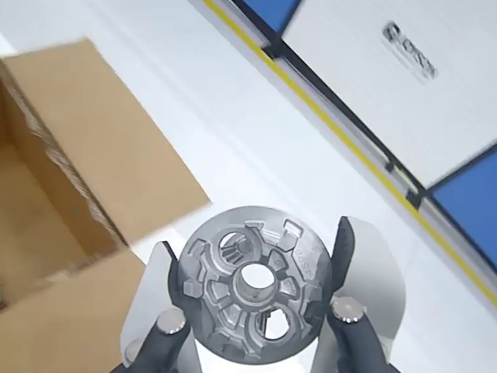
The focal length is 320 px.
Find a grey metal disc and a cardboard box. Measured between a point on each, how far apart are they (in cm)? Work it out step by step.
Grey metal disc: pixel (247, 321), depth: about 11.1 cm
Cardboard box: pixel (21, 174), depth: about 46.6 cm
Difference in the image plane: about 38.5 cm
Depth difference = 46.6 - 11.1 = 35.5 cm
Straight-line distance = sqrt(difference in the image plane^2 + depth difference^2) = sqrt(38.5^2 + 35.5^2) = 52.4 cm
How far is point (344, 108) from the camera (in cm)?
223.0
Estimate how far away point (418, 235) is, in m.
2.038
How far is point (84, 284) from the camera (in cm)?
30.6
